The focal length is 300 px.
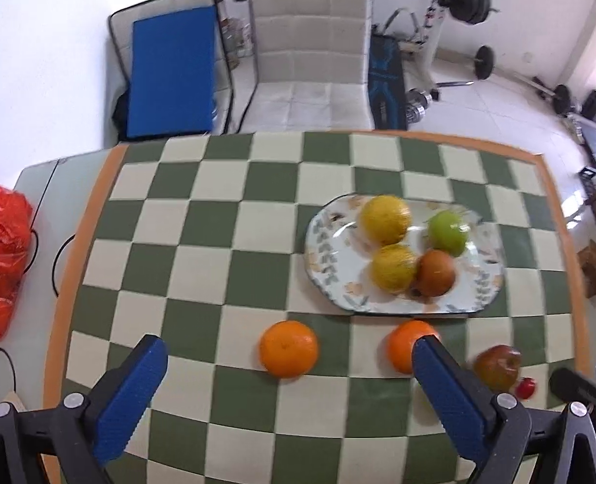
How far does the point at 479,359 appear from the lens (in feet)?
0.966

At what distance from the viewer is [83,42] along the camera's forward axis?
59.4cm

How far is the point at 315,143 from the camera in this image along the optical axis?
463 mm

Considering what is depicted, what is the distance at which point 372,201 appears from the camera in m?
0.350

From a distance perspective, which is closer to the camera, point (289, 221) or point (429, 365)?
point (429, 365)

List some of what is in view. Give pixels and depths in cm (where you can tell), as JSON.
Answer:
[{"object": "tiled floor", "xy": [505, 109], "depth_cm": 160.9}, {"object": "plate", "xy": [334, 231], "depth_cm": 38.5}, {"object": "white quilted chair", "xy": [310, 60], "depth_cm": 91.1}, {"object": "barbell rack", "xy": [446, 2]}, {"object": "checkered table", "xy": [207, 231], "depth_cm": 40.0}]

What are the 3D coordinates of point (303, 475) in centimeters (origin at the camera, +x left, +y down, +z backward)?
(-0.9, 26.9, -26.8)

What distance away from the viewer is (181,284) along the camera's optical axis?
368mm

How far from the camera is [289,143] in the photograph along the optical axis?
46.3 centimetres

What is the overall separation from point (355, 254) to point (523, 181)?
0.382 meters

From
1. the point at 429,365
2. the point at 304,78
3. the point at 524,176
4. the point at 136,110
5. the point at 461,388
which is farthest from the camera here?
the point at 304,78

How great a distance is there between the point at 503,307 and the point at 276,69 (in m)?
0.998

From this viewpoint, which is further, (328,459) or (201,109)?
(201,109)

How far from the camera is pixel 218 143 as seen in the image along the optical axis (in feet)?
1.536

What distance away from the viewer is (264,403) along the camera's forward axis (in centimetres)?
30.7

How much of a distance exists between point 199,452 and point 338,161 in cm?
44.9

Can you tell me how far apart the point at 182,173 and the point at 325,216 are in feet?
0.790

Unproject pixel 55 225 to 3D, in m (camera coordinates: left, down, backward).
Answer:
(0.445, -0.033, -0.415)
